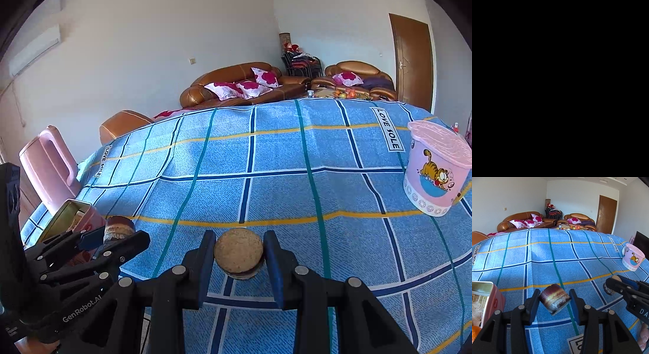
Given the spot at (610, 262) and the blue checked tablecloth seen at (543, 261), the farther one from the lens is the spot at (610, 262).
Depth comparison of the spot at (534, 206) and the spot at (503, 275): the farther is the spot at (534, 206).
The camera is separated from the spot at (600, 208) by 290 cm.
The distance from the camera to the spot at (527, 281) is 17 cm.
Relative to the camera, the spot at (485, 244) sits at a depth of 22 cm.
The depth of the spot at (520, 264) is 21 cm.
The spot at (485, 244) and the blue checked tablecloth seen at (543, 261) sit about 27 cm from each other.
